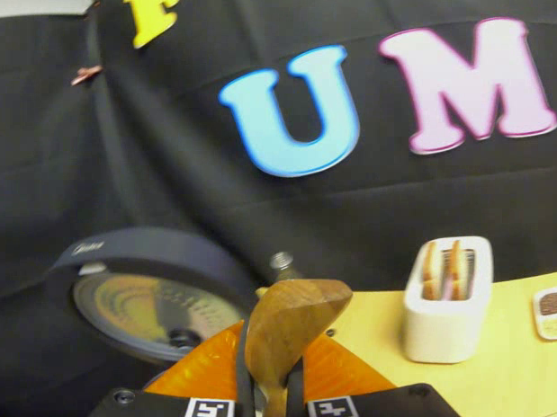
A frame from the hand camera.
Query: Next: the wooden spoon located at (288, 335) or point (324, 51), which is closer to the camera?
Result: wooden spoon located at (288, 335)
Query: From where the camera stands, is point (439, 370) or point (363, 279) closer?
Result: point (439, 370)
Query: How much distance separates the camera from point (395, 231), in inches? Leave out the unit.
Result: 24.6
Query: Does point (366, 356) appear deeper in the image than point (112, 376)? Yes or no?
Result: no
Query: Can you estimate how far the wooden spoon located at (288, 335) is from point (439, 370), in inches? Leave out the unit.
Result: 17.1
